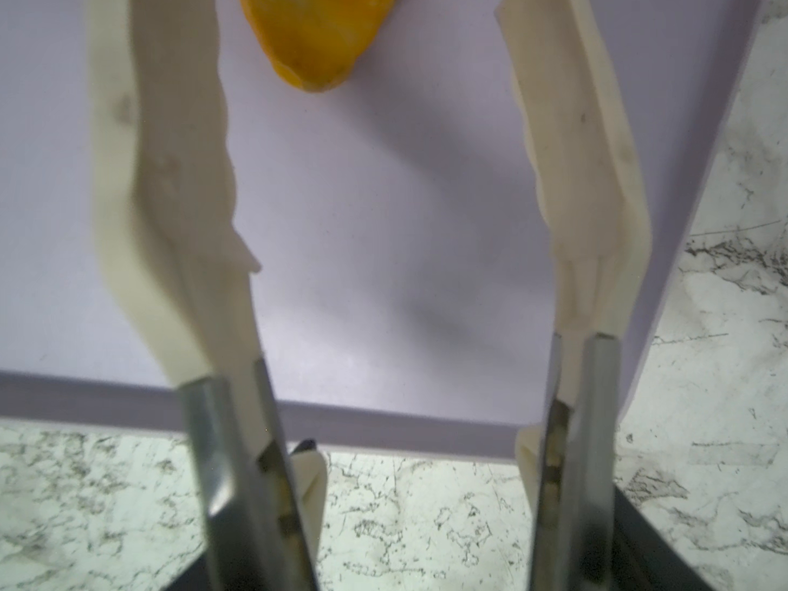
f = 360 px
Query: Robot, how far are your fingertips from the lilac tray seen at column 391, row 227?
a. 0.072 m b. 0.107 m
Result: a
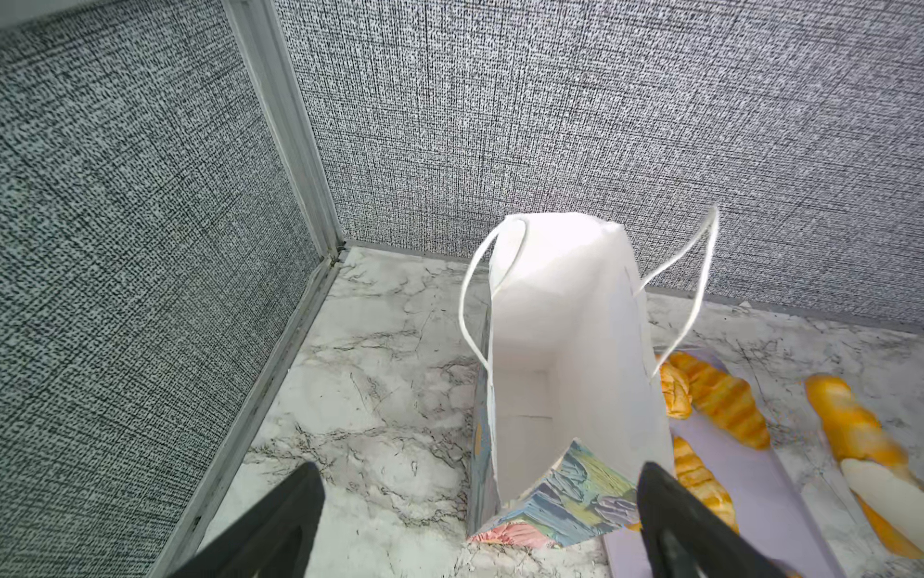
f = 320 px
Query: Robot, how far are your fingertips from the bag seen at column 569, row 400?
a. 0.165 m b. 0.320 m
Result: b
